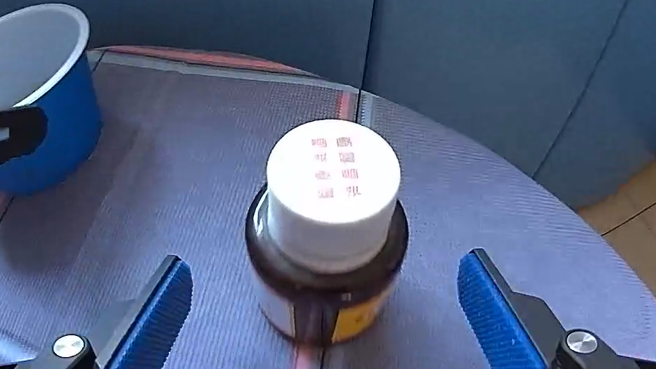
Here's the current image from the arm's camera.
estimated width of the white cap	0.028 m
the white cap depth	0.094 m
